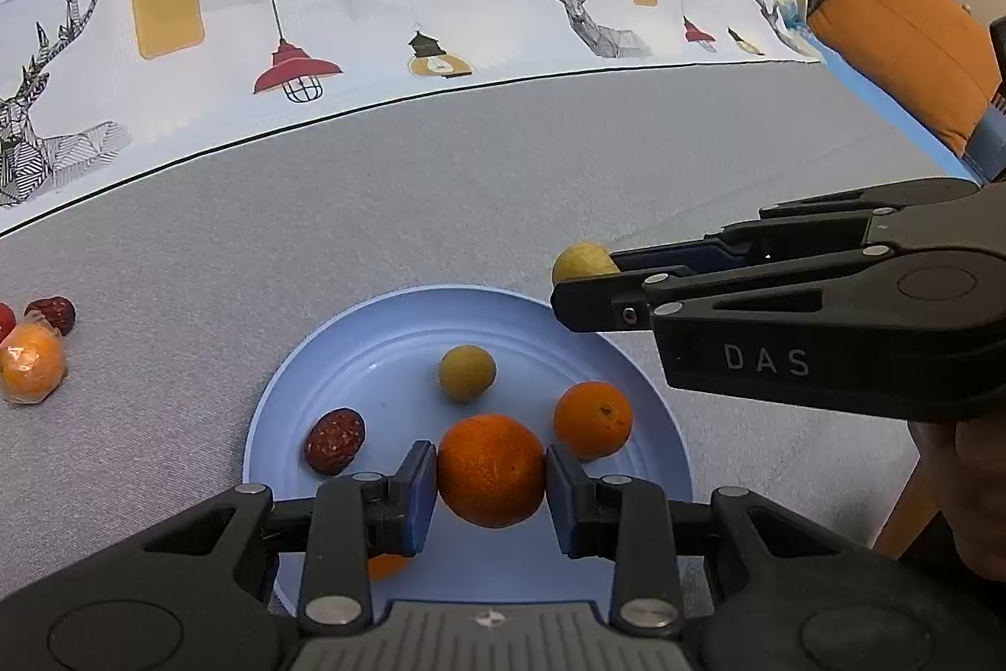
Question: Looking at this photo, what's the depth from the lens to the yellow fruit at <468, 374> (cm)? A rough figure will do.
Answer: about 25 cm

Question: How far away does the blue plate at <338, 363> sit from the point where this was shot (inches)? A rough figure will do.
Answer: about 10 in

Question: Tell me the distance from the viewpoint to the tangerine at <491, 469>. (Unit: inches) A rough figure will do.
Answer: about 5 in

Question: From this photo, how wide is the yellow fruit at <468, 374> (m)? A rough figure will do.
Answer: about 0.03 m

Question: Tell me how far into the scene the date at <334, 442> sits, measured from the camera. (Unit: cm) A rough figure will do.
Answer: about 22 cm

